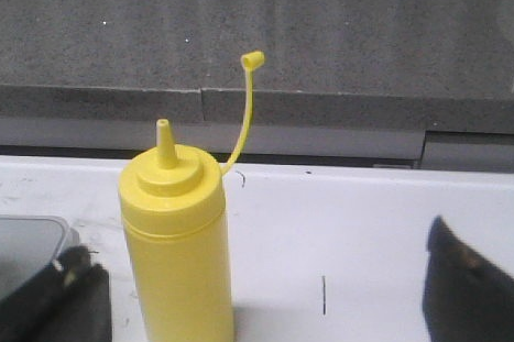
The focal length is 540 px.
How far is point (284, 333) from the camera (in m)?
0.412
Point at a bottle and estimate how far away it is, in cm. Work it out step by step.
Location: (171, 187)
Opposite edges: (121, 204), (225, 215)
Apparent size = sqrt((225 - 121)^2 + (215 - 204)^2) = 105 px
True size: about 6.1 cm
Depth = focal length * true size / apparent size = 540 * 6.1 / 105 = 31.4 cm
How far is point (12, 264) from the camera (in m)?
0.422
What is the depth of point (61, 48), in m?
0.607
